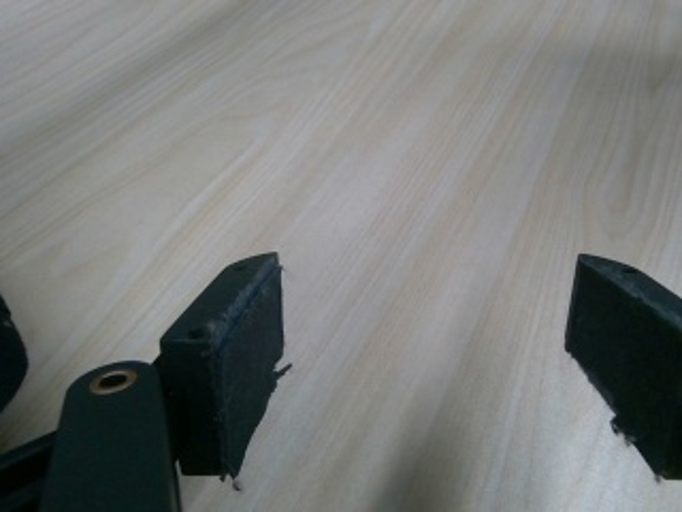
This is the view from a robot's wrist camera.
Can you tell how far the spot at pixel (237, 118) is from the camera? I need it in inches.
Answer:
9.1 in
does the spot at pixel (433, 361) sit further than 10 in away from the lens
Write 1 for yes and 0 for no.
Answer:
0
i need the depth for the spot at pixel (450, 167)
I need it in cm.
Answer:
20.5 cm
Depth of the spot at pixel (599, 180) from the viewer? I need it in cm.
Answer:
19.7 cm
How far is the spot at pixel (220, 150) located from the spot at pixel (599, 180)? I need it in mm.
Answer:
172 mm
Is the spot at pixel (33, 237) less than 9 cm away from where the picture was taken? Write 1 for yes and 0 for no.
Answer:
0
